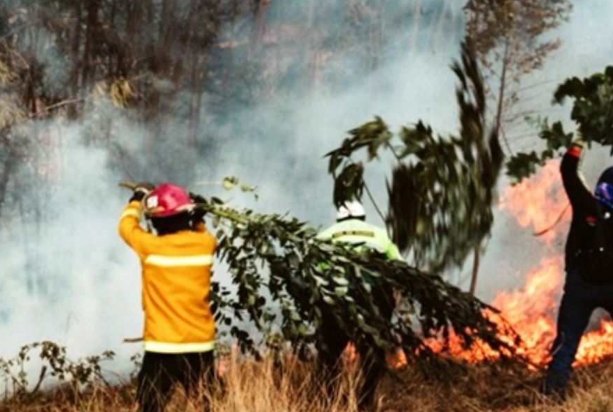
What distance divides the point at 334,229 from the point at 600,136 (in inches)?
67.7

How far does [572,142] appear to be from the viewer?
22.4 feet

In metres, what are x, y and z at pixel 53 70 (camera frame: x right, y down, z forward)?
(-3.79, -2.04, 17.42)

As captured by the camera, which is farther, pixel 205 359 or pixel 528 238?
pixel 528 238

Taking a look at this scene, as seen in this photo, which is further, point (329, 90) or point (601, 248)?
point (329, 90)

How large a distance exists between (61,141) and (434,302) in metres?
12.1

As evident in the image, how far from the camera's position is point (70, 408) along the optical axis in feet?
26.7

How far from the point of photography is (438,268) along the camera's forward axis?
8.11 m

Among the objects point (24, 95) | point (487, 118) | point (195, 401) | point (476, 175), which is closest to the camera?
point (195, 401)

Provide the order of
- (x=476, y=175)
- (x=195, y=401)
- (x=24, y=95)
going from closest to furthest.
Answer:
(x=195, y=401)
(x=476, y=175)
(x=24, y=95)

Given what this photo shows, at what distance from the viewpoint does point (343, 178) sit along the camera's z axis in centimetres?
701

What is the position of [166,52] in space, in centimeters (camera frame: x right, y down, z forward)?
(-219, -241, 1834)

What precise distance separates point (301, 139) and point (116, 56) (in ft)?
11.5

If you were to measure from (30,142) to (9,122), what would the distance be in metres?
0.68

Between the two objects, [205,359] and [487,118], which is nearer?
[205,359]

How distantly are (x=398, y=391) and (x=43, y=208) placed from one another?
11.6 m

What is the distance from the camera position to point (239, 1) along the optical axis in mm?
19318

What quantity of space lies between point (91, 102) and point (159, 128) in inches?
48.6

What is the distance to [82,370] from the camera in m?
9.76

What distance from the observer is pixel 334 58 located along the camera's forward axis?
66.3 ft

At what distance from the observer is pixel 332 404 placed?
6.21 metres

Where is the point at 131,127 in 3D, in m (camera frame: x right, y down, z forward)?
(-2.75, -1.23, 18.36)

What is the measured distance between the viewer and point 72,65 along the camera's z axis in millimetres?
17555
